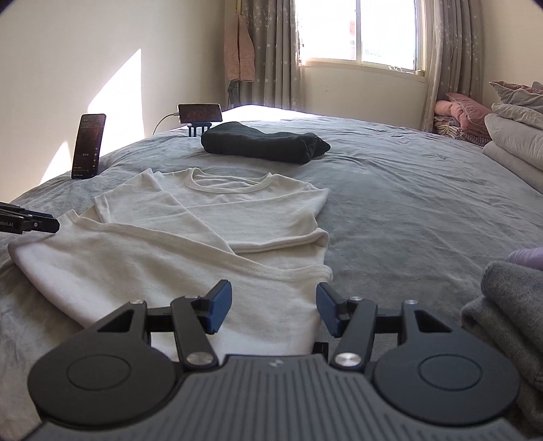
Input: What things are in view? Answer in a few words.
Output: Gripper, pale garments, bed, pillows, curtains, window
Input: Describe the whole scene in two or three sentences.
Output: Pale garments lie on a grey bedspread, with a black gripper at the bottom of the view and part of another dark device at the left edge. A dark object sits further back on the bed, and there are pillows and folded fabric on the right. Behind the bed are a bright window and patterned curtains.
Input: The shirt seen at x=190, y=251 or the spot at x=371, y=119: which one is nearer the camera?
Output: Going with the shirt seen at x=190, y=251.
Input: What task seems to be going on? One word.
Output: Folding
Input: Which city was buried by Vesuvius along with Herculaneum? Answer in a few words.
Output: Pompeii
